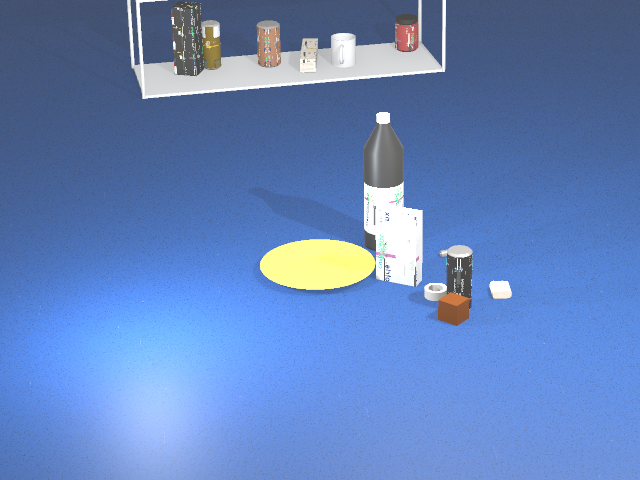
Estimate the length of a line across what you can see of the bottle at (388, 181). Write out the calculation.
Real span ≈ 8.4 cm
Endpoints: (364, 181), (402, 181)
Span in pixels = 402 − 364 = 38 px
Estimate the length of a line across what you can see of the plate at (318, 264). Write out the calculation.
Real span ≈ 24.9 cm
Endpoints: (260, 264), (374, 264)
Span in pixels = 374 − 260 = 114 px
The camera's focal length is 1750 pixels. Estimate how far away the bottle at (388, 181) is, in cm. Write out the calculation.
Depth = focal length × real span ÷ span in pixels = 1750 × 8.4 ÷ 38 = 386.8 cm
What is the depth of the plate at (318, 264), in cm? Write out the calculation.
Depth = focal length × real span ÷ span in pixels = 1750 × 24.9 ÷ 114 = 382.2 cm
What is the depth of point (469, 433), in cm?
320.7
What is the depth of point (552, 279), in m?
3.773
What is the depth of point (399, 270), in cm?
375.4
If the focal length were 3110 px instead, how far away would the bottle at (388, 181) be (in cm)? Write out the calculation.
Depth = focal length × real span ÷ span in pixels = 3110 × 8.4 ÷ 38 = 687.5 cm
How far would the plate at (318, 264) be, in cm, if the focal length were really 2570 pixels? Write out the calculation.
Depth = focal length × real span ÷ span in pixels = 2570 × 24.9 ÷ 114 = 561.3 cm
